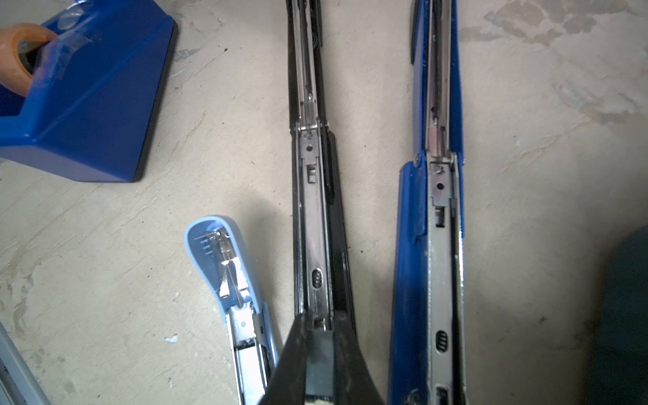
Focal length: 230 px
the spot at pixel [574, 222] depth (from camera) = 13.3 cm
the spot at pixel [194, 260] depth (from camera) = 12.5 cm
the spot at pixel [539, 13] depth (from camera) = 16.7 cm
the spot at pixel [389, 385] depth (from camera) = 12.6 cm
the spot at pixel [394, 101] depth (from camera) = 16.8 cm
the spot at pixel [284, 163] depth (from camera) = 16.9 cm
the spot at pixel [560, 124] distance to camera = 14.7 cm
